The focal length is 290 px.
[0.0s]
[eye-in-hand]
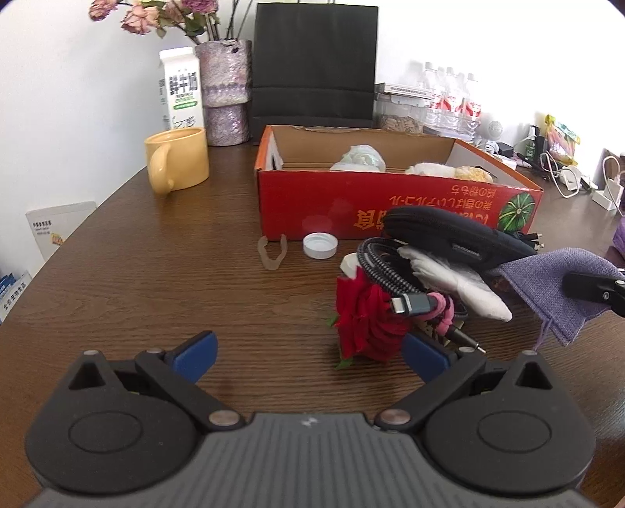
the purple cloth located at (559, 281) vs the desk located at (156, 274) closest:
purple cloth
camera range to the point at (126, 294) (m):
0.206
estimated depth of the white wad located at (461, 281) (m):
0.164
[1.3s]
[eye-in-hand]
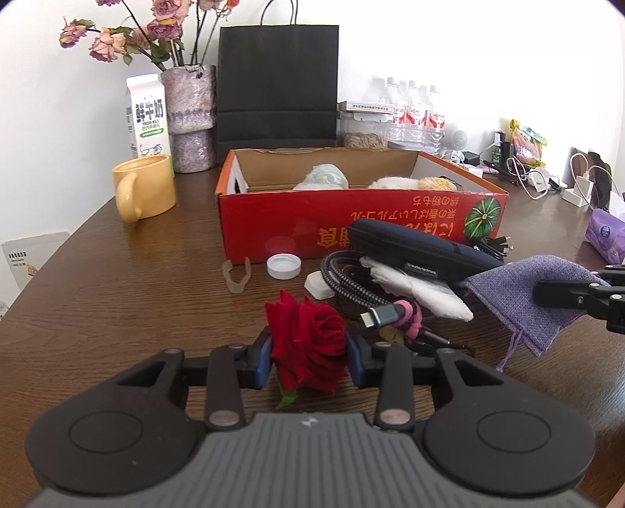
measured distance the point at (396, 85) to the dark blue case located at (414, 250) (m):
0.623
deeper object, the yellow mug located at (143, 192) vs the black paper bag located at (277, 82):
black paper bag
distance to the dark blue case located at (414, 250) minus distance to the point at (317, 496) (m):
0.147
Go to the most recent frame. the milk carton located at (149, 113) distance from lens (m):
0.447
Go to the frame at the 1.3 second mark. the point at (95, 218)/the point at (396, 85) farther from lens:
point at (396, 85)
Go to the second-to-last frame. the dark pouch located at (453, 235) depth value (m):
0.174
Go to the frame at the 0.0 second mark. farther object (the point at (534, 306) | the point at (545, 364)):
point at (534, 306)
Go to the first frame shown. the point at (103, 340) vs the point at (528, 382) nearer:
point at (528, 382)
